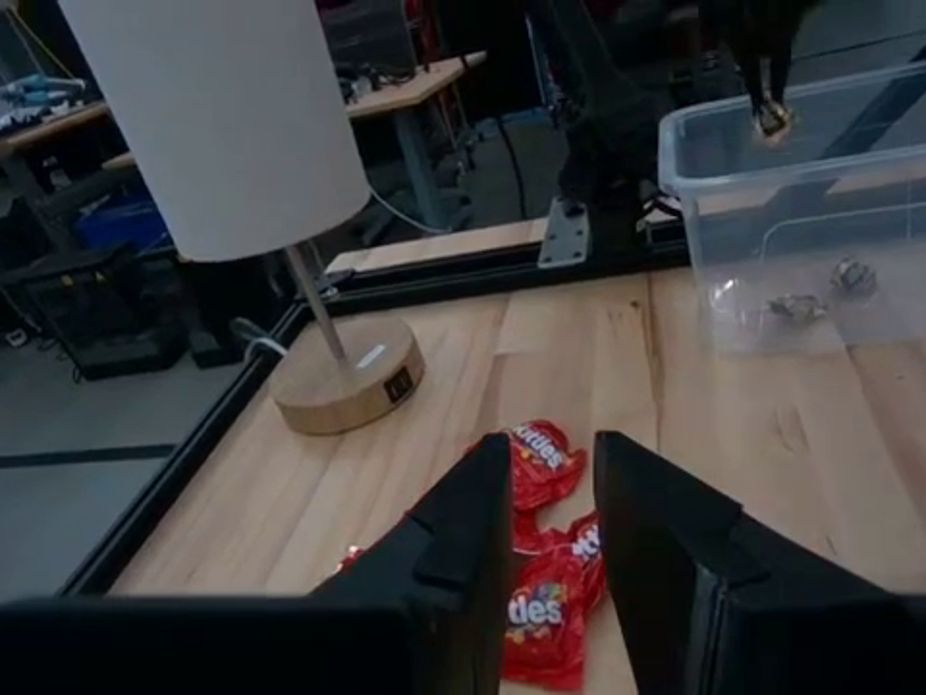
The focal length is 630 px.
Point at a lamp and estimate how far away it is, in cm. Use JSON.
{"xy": [209, 68], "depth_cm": 38.9}
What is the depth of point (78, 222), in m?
3.043
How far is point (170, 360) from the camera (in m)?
2.744
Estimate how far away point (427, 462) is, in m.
0.472
